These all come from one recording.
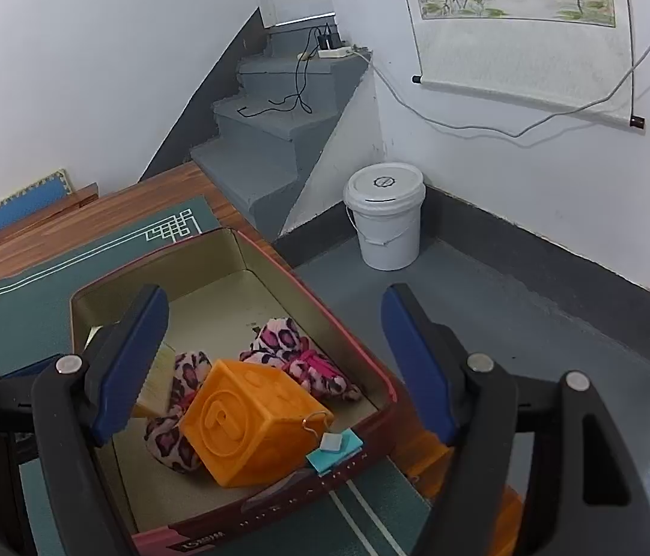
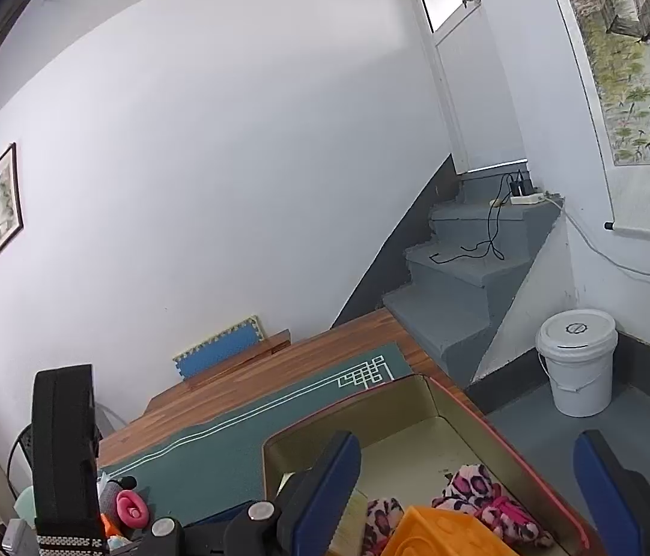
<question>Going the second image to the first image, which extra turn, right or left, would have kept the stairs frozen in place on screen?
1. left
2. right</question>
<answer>1</answer>
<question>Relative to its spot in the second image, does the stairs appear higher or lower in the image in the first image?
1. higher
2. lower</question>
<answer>1</answer>
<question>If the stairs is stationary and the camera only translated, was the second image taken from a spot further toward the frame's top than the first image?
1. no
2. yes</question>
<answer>2</answer>
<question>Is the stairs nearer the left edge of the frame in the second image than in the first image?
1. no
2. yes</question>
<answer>1</answer>
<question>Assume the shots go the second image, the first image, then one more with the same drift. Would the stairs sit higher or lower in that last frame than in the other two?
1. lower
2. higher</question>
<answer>2</answer>
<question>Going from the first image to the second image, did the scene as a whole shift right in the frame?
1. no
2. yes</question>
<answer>2</answer>
